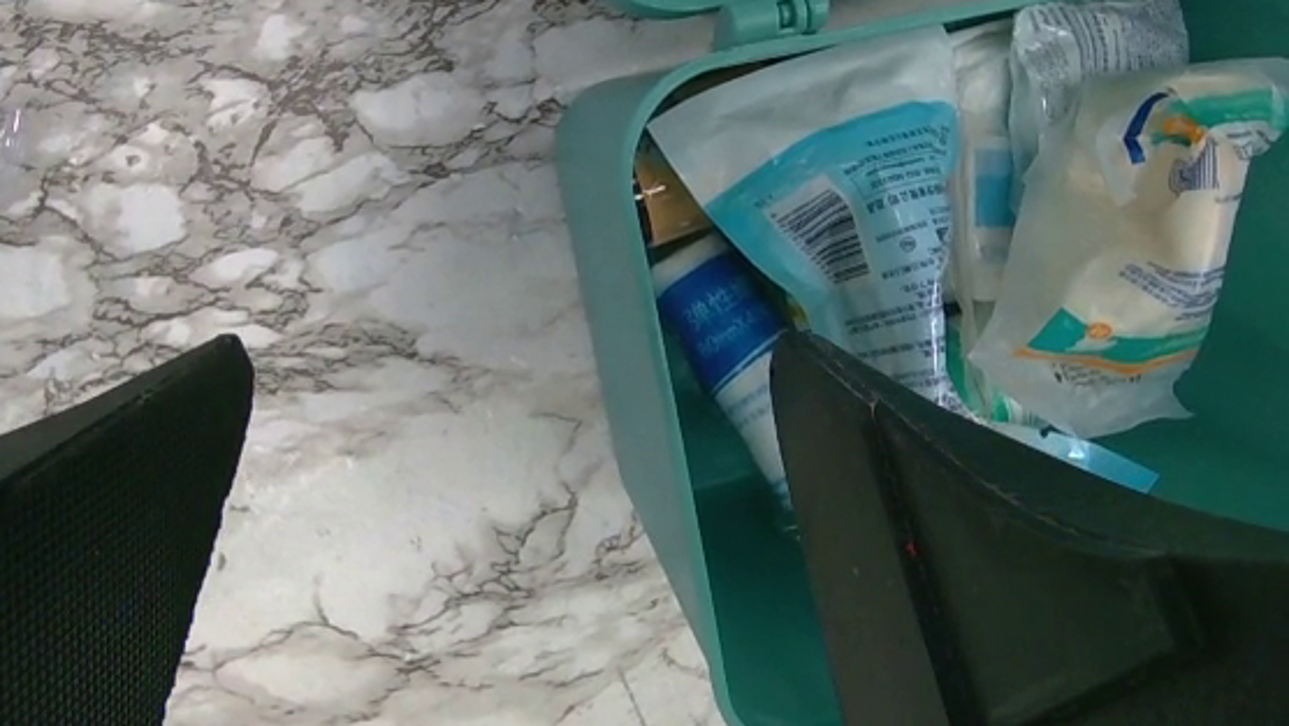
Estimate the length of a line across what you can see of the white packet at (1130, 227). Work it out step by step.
True span ≈ 9.8 cm
Opposite edges: (1061, 427), (1186, 70)
Span in pixels = √((1186 - 1061)² + (427 - 70)²) = 378 px
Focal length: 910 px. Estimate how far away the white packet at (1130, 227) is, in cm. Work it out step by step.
Depth = focal length · true span / span in pixels = 910 · 9.8 / 378 = 23.6 cm
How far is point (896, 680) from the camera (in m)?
0.10
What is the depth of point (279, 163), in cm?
28.4
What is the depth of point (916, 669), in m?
0.09
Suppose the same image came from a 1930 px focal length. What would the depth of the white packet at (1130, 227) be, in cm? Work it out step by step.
Depth = focal length · true span / span in pixels = 1930 · 9.8 / 378 = 50.0 cm
